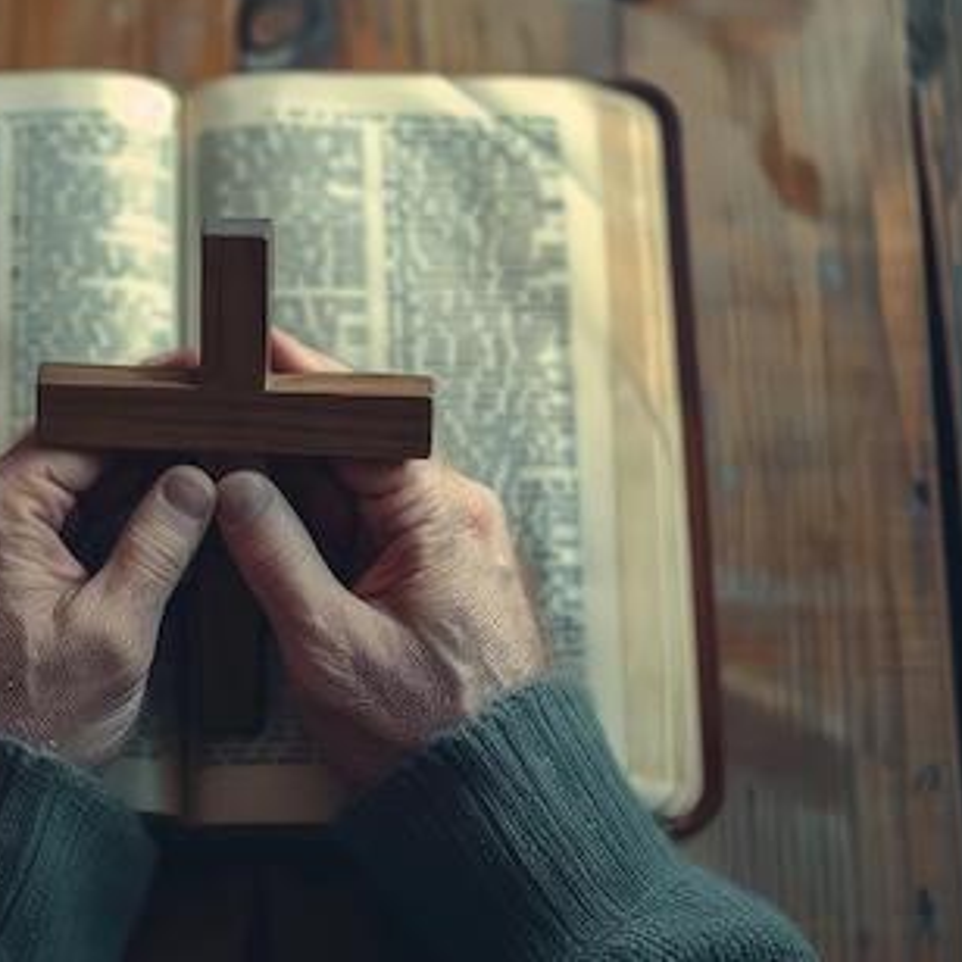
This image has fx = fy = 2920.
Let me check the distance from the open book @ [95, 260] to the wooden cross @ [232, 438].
121 mm
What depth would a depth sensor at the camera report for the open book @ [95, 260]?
921 mm
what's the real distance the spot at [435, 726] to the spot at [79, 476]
127 mm
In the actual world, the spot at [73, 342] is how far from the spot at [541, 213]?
156 mm
